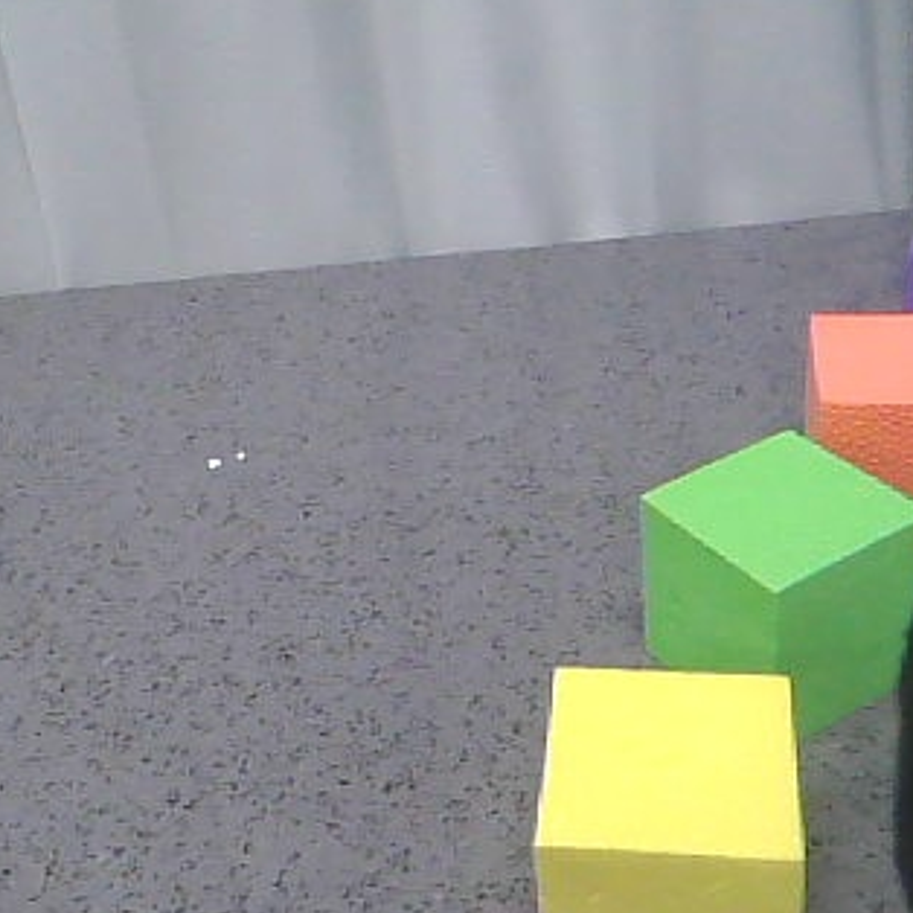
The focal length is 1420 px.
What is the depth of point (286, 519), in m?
0.55
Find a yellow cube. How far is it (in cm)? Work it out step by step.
Position in the image: (673, 818)
Opposite edges: (535, 845), (803, 855)
Span in the image = sqrt((803 - 535)^2 + (855 - 845)^2) = 268 px
Real span ≈ 5.9 cm
Distance = focal length * real span / span in the image = 1420 * 5.9 / 268 = 31.3 cm
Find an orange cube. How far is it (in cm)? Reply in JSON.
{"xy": [905, 388], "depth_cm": 47.2}
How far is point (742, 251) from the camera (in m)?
0.71
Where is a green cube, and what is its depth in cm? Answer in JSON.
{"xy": [780, 553], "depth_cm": 40.3}
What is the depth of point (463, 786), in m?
0.42
